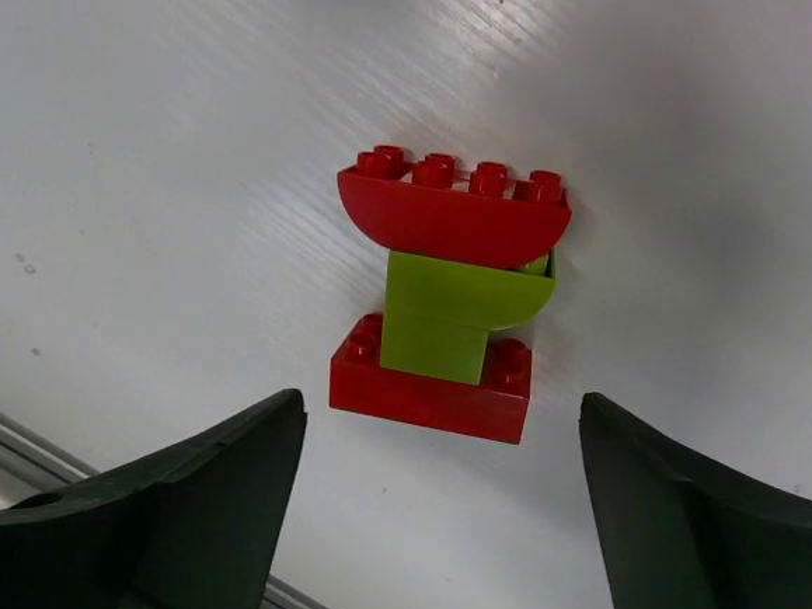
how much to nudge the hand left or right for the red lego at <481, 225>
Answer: right 0.4 in
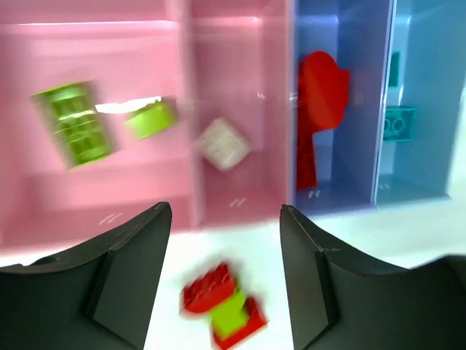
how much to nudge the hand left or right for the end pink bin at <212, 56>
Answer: left 0.5 in
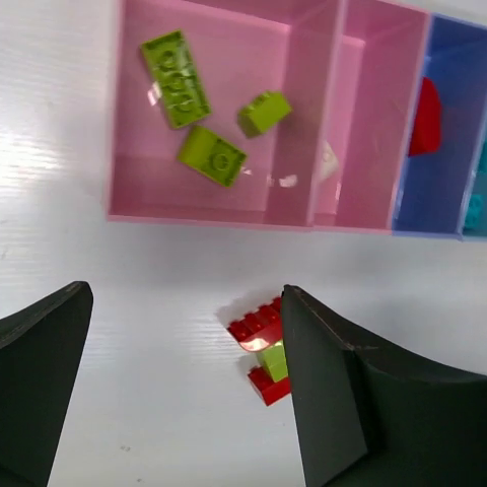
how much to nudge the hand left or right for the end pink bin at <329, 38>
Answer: right 3.8 in
